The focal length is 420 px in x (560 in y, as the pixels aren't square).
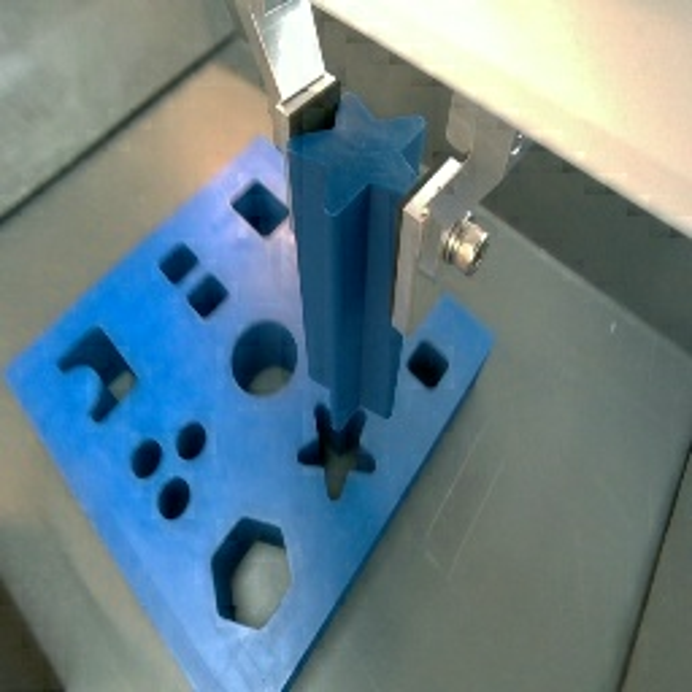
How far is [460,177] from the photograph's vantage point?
10.6 cm

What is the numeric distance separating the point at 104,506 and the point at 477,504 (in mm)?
234

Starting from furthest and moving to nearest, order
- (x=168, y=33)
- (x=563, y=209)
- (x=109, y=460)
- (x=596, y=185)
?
(x=168, y=33) > (x=563, y=209) > (x=596, y=185) > (x=109, y=460)

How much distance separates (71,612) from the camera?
26.1 centimetres

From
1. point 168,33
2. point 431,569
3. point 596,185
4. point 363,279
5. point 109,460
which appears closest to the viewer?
point 363,279

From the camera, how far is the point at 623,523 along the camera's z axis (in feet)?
0.935

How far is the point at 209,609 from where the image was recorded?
21.7cm

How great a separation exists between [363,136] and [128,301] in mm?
229

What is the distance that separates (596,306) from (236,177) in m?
0.310

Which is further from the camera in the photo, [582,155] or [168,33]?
[168,33]

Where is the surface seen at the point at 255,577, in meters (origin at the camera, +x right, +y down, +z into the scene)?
(-0.053, 0.111, 0.269)

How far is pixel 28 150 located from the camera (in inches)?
15.34

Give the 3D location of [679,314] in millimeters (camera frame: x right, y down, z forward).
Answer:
(266, -18, 325)

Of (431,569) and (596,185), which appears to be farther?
(596,185)

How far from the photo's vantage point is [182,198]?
39.8 centimetres

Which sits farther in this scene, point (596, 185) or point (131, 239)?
point (131, 239)

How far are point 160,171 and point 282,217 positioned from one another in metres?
0.156

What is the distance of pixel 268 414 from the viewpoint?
26.0 centimetres

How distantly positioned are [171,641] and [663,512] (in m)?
0.319

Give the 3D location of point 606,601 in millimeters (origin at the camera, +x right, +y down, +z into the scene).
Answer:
(171, 122, 266)

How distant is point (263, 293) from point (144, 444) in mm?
106

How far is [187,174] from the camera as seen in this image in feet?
1.347

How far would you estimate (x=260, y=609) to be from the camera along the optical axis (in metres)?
0.262
